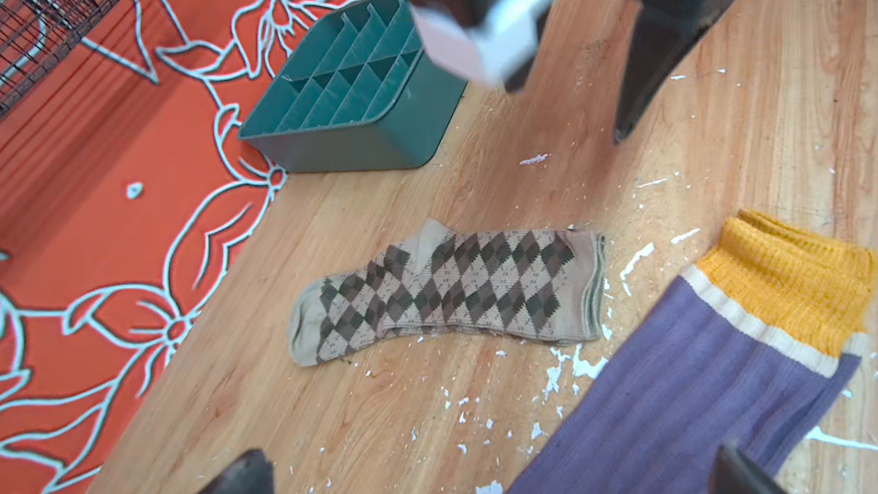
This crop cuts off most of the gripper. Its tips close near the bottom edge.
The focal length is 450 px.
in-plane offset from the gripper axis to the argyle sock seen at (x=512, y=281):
1.0 in to the right, 4.4 in down
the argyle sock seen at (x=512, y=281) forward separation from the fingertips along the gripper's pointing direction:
9.0 in
